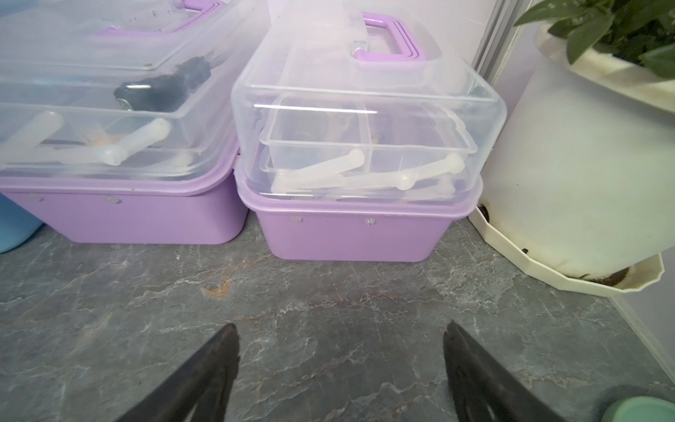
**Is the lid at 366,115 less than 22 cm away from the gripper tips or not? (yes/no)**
Yes

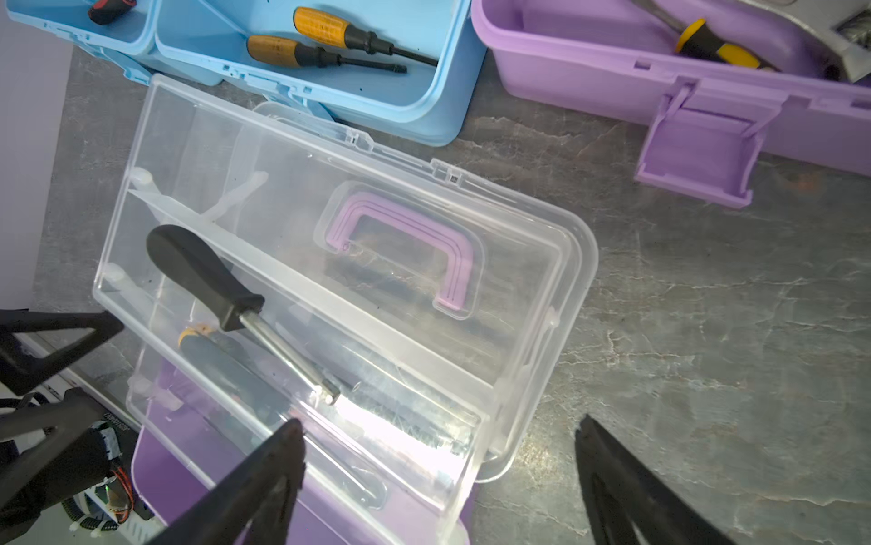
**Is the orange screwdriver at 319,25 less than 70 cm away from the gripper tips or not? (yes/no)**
Yes

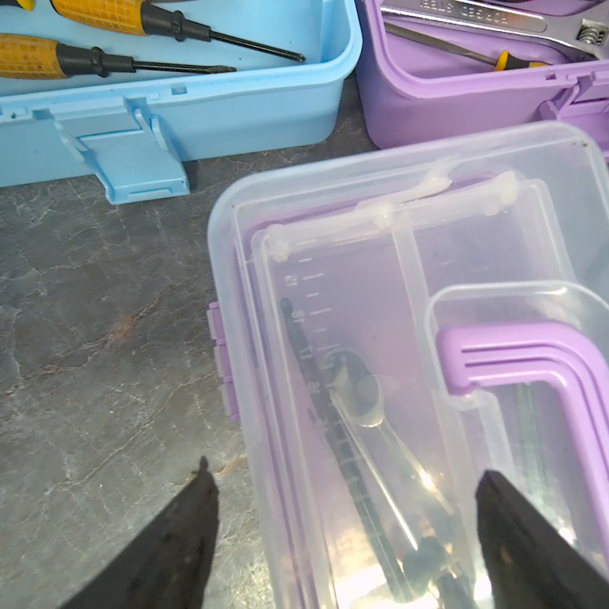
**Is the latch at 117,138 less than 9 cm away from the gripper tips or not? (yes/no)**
No

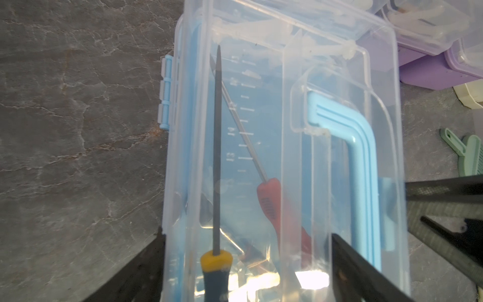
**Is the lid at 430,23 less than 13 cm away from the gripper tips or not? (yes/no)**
No

